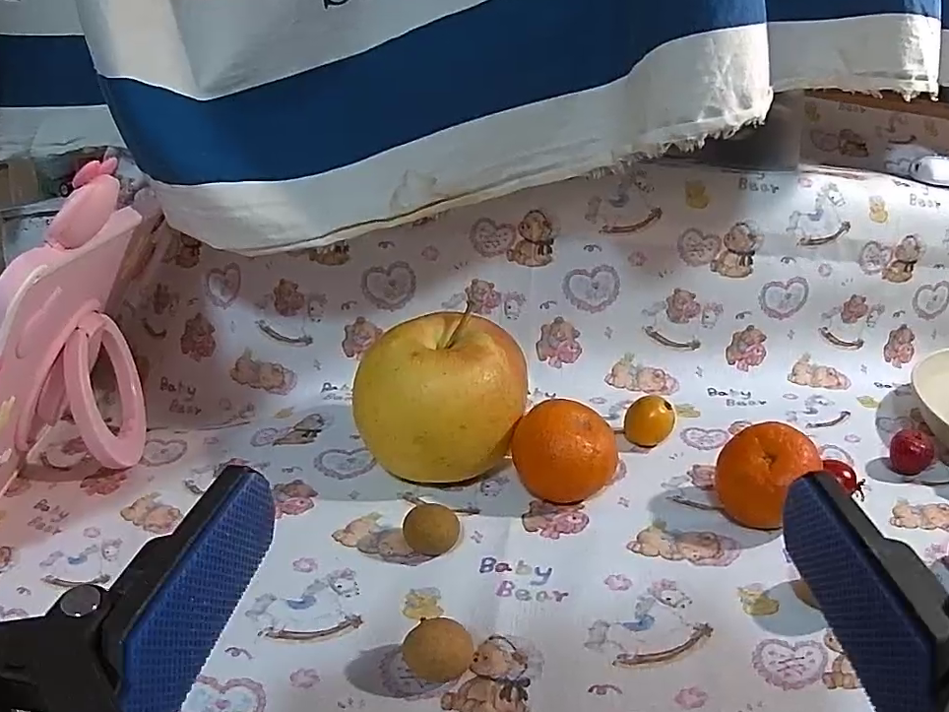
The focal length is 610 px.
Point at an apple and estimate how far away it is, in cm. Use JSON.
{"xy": [441, 387], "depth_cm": 26.4}
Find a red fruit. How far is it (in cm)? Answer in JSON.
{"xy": [912, 449], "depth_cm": 26.9}
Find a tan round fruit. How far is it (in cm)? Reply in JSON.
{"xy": [436, 649], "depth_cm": 17.0}
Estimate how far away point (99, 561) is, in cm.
21.7
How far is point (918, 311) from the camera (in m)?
0.388
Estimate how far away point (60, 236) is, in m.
0.196
